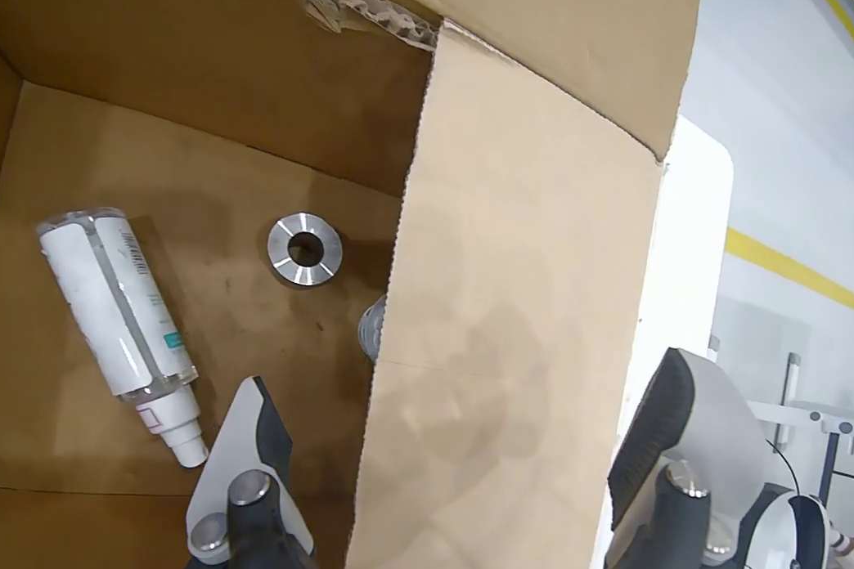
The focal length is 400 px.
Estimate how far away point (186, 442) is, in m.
0.229
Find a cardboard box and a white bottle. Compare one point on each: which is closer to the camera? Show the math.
Cardboard box: pixel (169, 12), depth ≈ 15.3 cm
White bottle: pixel (123, 308), depth ≈ 19.7 cm
Comparison: 15.3 < 19.7
Closer: cardboard box
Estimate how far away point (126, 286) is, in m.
0.197
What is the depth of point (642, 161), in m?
0.187
